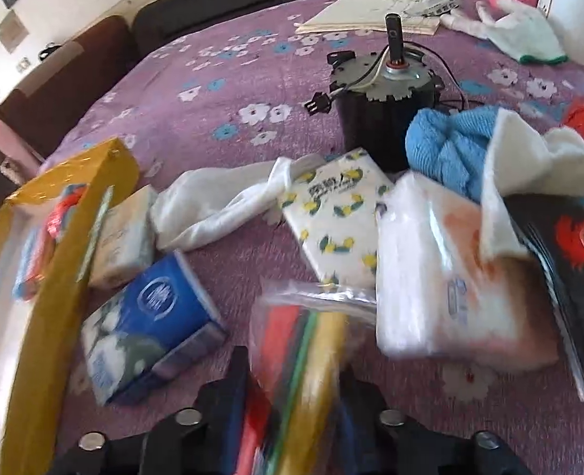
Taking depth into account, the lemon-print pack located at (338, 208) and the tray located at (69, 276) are 173 millimeters apart.
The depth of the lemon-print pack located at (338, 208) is 141 millimeters.
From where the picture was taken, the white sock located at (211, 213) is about 176 millimeters away.
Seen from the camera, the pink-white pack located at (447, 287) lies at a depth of 74 millimeters.
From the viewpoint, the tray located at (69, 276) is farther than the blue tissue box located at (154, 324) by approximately 42 millimeters.
